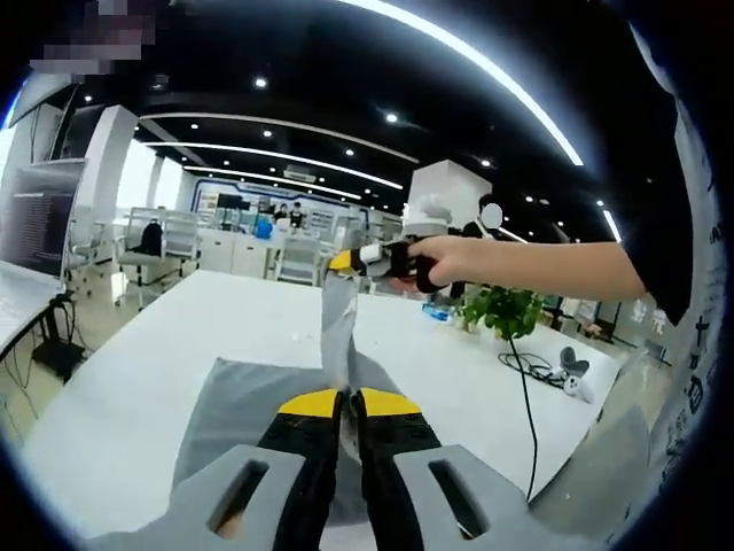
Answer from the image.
(1) Between the spot at pixel x=405, y=304 and the spot at pixel x=388, y=132, what's closest to the camera?
Solution: Of the spot at pixel x=405, y=304 and the spot at pixel x=388, y=132, nearest the camera position is the spot at pixel x=405, y=304.
(2) Between the spot at pixel x=190, y=165 and the spot at pixel x=492, y=423, what's closest to the camera?
Solution: Of the spot at pixel x=190, y=165 and the spot at pixel x=492, y=423, nearest the camera position is the spot at pixel x=492, y=423.
(3) Between the spot at pixel x=304, y=270 and the spot at pixel x=362, y=169, what's closest to the camera?
Solution: Of the spot at pixel x=304, y=270 and the spot at pixel x=362, y=169, nearest the camera position is the spot at pixel x=304, y=270.
